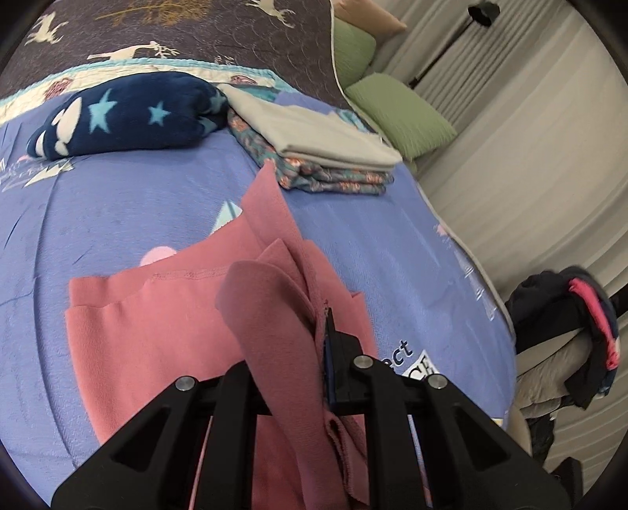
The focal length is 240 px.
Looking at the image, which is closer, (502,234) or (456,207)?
(502,234)

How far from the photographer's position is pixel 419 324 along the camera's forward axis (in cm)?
24.3

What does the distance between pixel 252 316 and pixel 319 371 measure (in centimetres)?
3.3

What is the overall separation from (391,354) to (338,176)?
0.697 feet

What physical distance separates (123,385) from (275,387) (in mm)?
115

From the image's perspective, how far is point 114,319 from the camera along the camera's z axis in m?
0.119

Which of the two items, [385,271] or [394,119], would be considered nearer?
[385,271]

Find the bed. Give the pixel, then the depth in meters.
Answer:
[118, 212], 0.165 meters

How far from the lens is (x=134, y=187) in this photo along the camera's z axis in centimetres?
18.6

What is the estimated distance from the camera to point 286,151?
229 mm

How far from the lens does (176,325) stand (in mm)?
137

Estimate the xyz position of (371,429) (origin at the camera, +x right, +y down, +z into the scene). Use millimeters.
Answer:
(16, 48, 53)

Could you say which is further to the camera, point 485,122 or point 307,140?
point 485,122

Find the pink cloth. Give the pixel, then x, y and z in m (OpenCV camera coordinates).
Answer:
(157, 322), at (-0.102, 0.045, 0.133)

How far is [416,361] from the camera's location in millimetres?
213

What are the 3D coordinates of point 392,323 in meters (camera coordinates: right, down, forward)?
(0.082, 0.069, 0.228)

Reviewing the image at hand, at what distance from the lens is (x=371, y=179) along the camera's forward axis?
0.328 m

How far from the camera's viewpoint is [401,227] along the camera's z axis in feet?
1.137

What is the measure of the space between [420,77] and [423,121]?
40.6 cm
